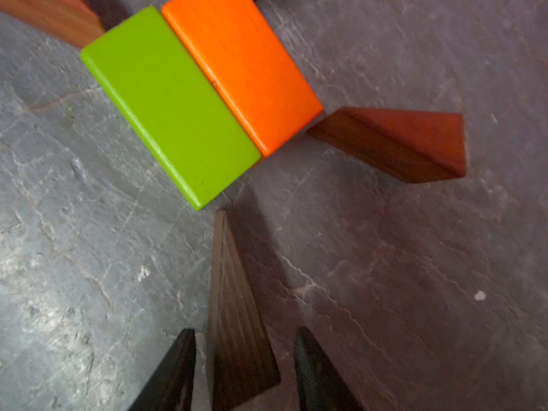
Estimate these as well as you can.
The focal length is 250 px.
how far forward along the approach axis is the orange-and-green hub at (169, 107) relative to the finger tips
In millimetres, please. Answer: 26mm.
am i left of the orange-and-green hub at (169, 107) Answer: No.
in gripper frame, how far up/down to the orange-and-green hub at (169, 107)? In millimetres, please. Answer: Up: 77mm.
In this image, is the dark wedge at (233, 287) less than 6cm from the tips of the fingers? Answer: Yes.
